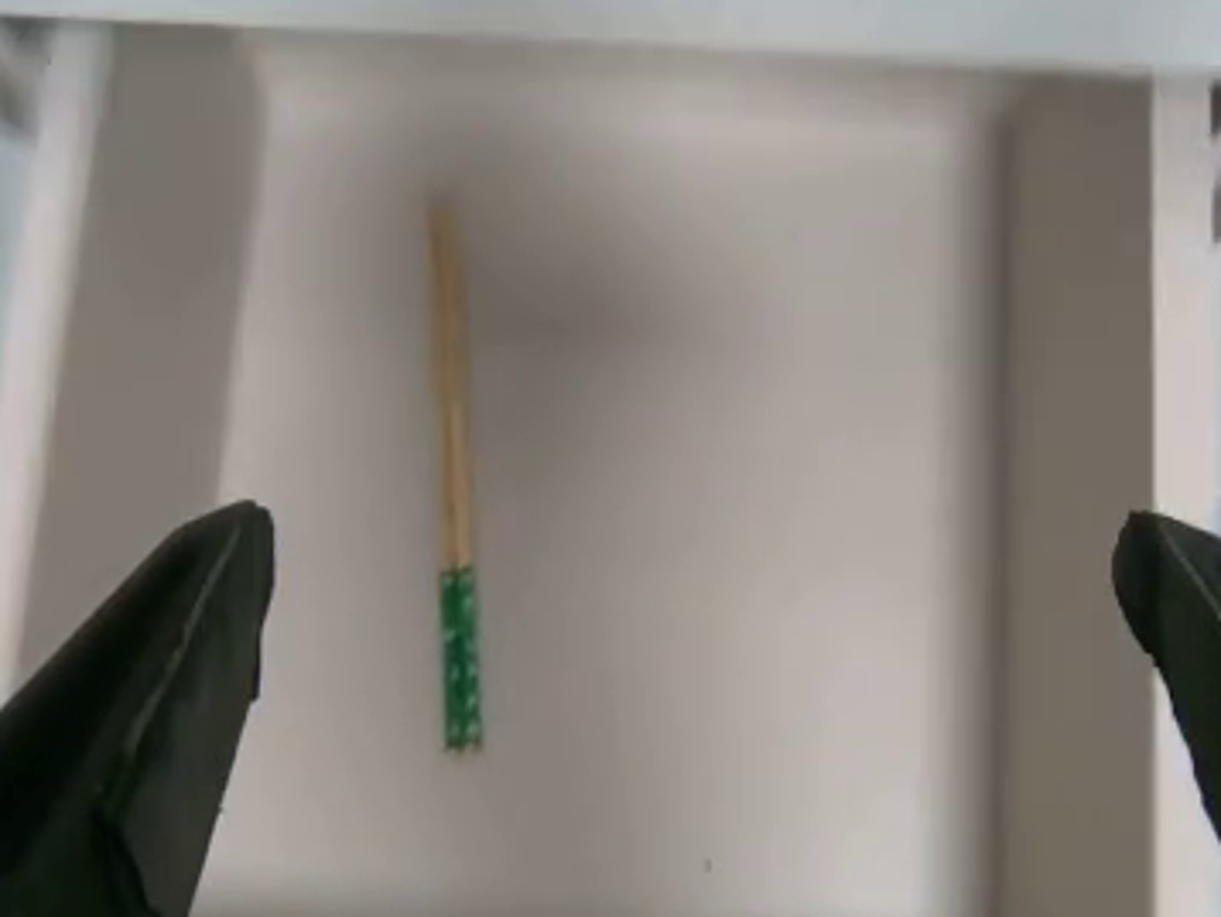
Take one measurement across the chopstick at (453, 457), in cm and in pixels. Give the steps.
Actual size ≈ 22.1 cm
Edges: (444, 203), (464, 750)
Size in pixels = √((464 − 444)² + (750 − 203)²) = 547 px
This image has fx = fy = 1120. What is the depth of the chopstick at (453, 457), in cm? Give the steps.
Depth = focal length × actual size / size in pixels = 1120 × 22.1 / 547 = 45.3 cm
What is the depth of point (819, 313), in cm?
44.9
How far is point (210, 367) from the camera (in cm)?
43.3
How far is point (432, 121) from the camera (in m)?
0.443
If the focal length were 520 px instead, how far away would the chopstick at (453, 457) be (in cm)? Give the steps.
Depth = focal length × actual size / size in pixels = 520 × 22.1 / 547 = 21.0 cm
